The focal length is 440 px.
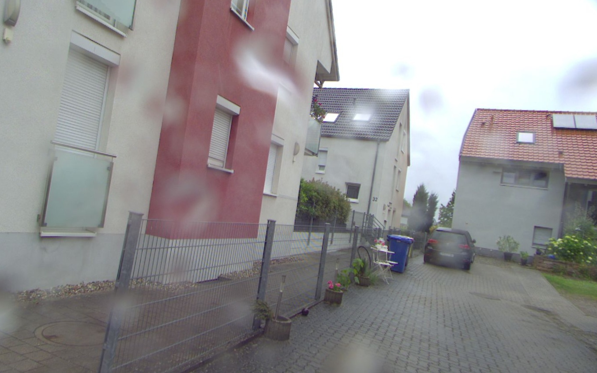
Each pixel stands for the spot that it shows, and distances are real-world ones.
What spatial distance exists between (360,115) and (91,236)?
2425 centimetres

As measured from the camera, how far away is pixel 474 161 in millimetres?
28095

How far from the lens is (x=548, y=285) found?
55.9 feet

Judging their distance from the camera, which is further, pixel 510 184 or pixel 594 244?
pixel 510 184

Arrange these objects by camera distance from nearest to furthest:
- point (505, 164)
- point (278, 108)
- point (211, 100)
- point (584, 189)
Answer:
point (211, 100) → point (278, 108) → point (584, 189) → point (505, 164)

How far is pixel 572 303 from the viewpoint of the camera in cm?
1357

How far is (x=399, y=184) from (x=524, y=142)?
9558 millimetres

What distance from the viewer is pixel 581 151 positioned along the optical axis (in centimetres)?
2706

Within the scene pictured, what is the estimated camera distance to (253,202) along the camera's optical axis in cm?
959

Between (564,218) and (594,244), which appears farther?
(564,218)

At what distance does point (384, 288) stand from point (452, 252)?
8624 mm

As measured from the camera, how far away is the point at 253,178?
9.45 meters

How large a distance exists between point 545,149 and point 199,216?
26043mm

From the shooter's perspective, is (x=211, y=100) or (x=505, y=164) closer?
(x=211, y=100)

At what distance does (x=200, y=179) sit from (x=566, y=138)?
1091 inches

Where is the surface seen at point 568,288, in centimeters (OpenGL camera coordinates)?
(976, -357, -1701)

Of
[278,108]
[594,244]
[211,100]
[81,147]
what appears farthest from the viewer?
[594,244]

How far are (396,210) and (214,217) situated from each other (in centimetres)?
2513

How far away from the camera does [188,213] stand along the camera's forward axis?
730 cm

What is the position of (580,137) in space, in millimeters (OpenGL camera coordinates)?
(16946, 2847, -28474)

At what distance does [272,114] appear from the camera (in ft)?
32.8

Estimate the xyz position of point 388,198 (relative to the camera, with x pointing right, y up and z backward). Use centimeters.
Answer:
(554, -74, -2813)

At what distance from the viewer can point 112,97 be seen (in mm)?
6169
